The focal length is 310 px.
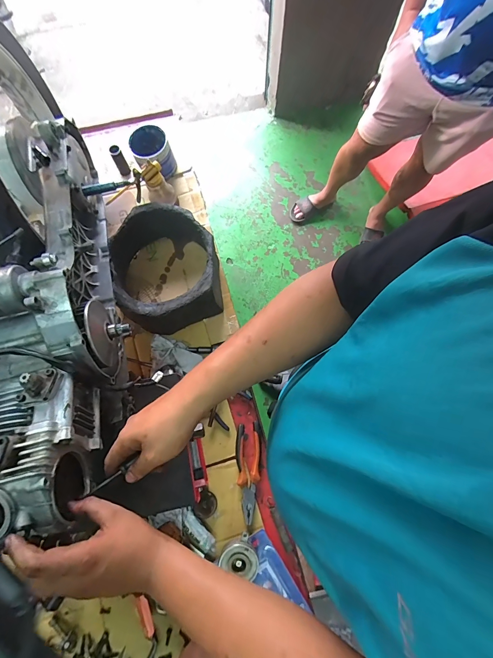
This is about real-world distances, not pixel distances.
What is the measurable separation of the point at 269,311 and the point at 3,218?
37.6cm

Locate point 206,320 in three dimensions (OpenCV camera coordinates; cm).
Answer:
(-9.8, -2.0, 76.0)

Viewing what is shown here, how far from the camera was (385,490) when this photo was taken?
204mm

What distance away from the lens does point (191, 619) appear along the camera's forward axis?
1.048ft

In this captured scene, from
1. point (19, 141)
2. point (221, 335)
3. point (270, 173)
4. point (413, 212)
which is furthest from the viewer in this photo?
point (270, 173)

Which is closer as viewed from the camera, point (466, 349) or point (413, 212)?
point (466, 349)

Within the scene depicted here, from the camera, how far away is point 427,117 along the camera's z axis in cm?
93.4

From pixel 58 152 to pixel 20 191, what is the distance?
11.3cm

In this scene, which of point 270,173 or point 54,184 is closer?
point 54,184

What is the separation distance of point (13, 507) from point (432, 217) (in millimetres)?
500

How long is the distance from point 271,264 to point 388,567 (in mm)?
1425

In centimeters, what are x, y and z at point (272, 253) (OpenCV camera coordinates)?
(13.0, -37.6, 156.0)

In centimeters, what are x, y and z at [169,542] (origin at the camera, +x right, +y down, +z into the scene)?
(-9.1, 25.0, 36.5)

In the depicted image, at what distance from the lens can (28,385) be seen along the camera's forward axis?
14.10 inches

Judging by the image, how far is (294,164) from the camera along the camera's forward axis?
168.3 cm

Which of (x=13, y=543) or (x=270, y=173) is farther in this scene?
(x=270, y=173)

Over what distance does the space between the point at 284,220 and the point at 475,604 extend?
159.2cm

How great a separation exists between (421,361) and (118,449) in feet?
1.121

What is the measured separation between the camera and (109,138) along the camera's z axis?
2.975 feet

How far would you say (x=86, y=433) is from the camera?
1.396ft

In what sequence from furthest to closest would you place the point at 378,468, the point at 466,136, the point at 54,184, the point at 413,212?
the point at 413,212 → the point at 466,136 → the point at 54,184 → the point at 378,468

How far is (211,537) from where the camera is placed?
25.08 inches

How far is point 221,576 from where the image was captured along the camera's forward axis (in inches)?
13.71
